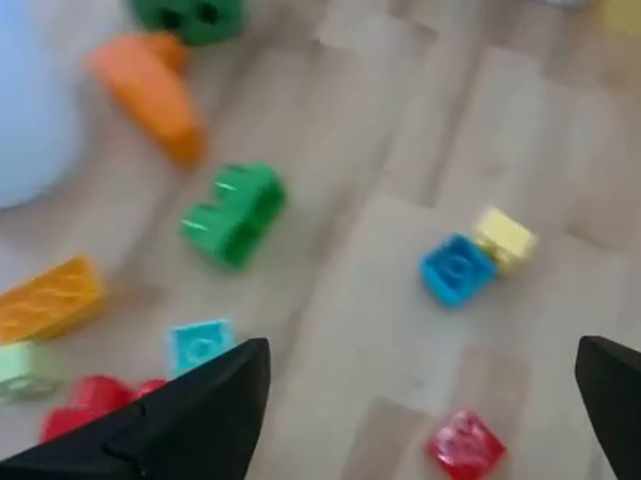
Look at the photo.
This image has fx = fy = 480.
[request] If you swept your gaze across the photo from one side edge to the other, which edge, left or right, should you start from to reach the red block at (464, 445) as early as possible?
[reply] Right
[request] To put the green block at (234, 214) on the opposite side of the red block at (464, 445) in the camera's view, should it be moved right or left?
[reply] Right
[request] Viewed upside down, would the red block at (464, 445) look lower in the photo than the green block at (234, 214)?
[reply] No
